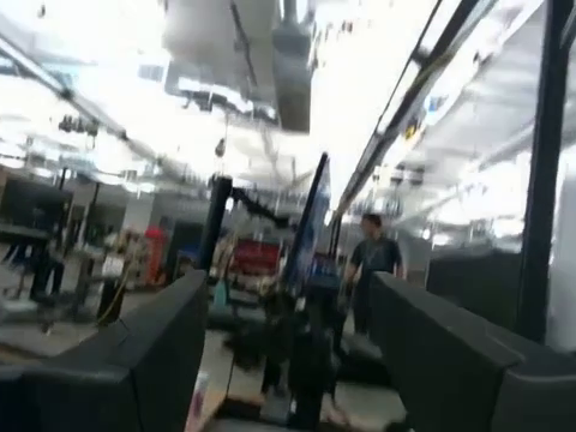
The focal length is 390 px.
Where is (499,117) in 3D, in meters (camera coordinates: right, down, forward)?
(1.830, -0.861, 3.531)

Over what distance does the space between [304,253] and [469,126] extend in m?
3.573

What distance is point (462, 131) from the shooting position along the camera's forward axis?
3827 millimetres

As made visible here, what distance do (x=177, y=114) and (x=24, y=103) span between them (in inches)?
67.05

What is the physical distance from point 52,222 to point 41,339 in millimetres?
1749

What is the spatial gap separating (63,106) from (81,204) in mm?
1118

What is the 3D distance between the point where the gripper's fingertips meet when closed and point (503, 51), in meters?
3.299

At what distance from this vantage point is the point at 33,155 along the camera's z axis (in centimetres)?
434.6

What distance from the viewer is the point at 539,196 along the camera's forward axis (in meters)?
0.734

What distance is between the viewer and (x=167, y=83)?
364.3cm

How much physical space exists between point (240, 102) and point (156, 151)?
4.458 feet

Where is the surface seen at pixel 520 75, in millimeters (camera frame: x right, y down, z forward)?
(1708, -1044, 3016)

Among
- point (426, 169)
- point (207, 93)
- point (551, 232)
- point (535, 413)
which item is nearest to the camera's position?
point (535, 413)

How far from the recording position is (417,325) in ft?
0.273

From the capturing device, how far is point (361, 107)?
3.642 meters

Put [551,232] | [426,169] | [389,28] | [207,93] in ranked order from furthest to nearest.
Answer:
[426,169] > [207,93] > [389,28] > [551,232]

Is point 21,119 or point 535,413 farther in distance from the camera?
point 21,119

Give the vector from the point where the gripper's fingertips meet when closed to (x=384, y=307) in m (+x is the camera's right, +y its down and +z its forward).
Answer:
(0.023, 0.003, -0.012)

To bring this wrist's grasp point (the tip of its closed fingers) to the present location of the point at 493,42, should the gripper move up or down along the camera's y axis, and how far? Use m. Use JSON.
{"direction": "up", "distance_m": 1.220}

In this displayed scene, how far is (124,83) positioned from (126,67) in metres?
0.239

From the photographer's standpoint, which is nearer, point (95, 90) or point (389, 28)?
point (389, 28)

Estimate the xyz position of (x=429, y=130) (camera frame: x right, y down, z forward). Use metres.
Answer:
(1.341, -0.824, 3.856)

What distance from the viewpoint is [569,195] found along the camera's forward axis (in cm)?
371.3

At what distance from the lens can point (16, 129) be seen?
425.2cm

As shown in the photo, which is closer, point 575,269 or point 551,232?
point 551,232

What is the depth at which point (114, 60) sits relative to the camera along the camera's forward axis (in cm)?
340.6

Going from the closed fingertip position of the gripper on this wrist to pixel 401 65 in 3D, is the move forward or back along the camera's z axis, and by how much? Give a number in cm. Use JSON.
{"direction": "forward", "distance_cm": 298.2}
